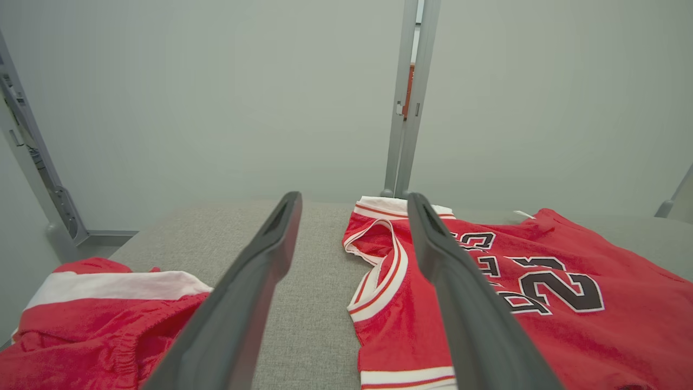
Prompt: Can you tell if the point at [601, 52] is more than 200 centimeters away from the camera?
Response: no

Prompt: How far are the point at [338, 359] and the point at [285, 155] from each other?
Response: about 59.9 centimeters

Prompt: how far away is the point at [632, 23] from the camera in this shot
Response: about 60.5 centimeters

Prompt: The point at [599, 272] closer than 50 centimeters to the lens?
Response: yes

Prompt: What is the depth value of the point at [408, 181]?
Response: about 79.5 centimeters

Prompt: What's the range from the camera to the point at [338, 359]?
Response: about 23.0 centimeters

